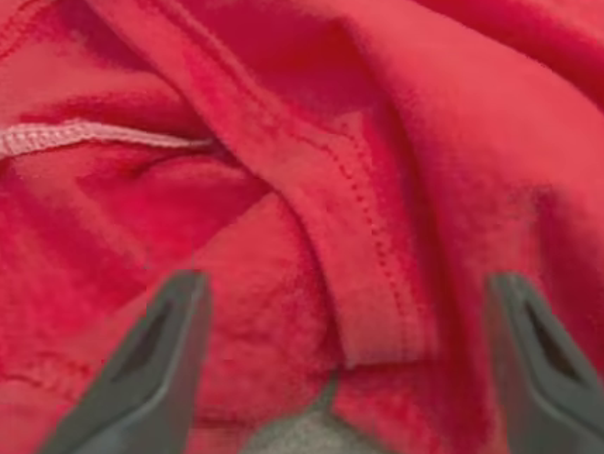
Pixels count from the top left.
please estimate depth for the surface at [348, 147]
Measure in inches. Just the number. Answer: 6.8
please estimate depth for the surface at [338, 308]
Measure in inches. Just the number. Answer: 6.3
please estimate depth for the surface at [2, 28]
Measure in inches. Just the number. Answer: 7.5
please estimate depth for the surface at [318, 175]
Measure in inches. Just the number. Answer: 6.7
